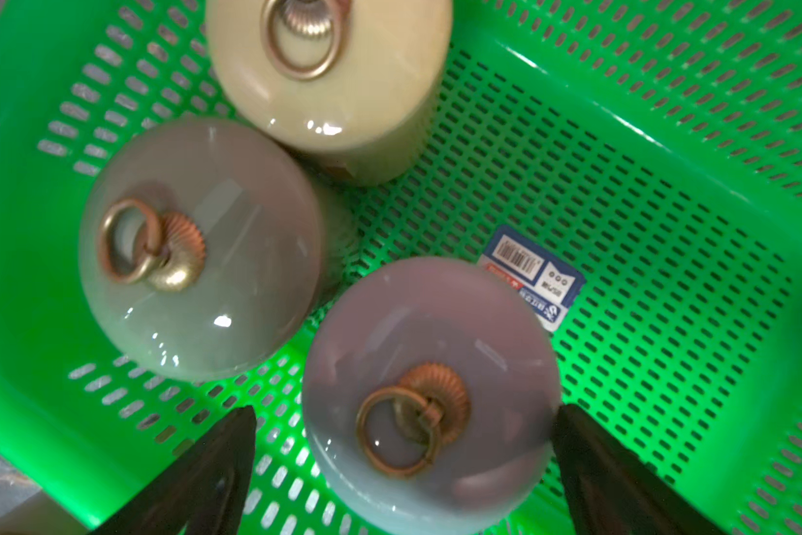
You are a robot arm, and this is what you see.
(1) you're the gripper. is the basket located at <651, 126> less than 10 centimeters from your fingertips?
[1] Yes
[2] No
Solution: 2
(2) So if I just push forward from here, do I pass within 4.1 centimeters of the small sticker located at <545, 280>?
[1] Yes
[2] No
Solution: 2
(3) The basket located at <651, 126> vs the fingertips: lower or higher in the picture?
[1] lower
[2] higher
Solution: 2
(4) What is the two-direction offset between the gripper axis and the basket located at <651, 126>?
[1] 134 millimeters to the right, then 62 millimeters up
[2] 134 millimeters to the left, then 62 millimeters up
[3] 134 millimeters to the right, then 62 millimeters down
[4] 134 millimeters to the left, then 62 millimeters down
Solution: 1
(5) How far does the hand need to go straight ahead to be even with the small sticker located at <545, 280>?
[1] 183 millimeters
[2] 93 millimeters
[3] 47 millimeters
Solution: 2
